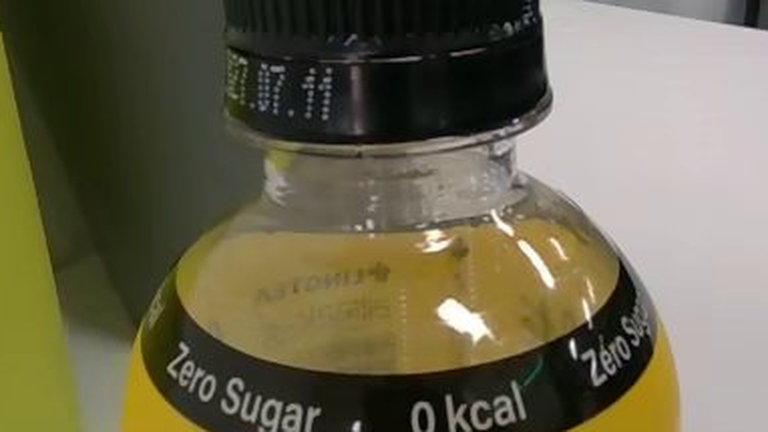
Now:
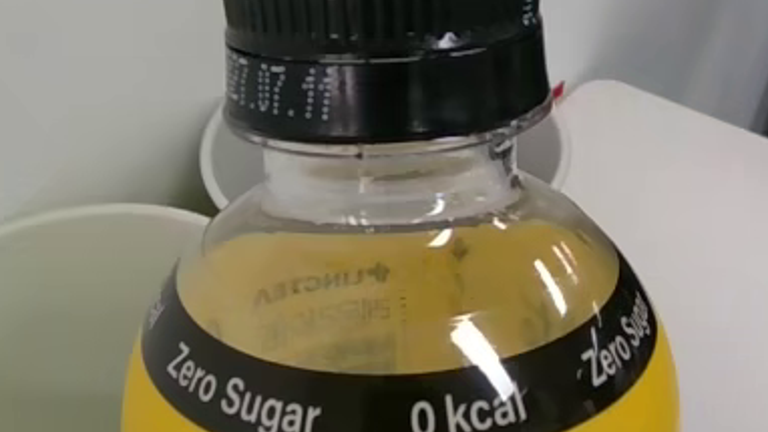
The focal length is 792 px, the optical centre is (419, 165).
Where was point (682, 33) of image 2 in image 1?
out of view
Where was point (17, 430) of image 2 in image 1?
out of view
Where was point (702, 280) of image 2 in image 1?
[664, 143]
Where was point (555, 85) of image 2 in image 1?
out of view
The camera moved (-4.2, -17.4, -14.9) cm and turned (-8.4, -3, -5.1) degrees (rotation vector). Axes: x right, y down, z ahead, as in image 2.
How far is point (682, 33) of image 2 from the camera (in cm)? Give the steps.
Match in image 1: out of view, so can't triangulate
Depth by eye: about 109.3 cm
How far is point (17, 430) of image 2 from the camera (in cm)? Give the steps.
Match in image 1: out of view, so can't triangulate
Depth by eye: about 42.1 cm
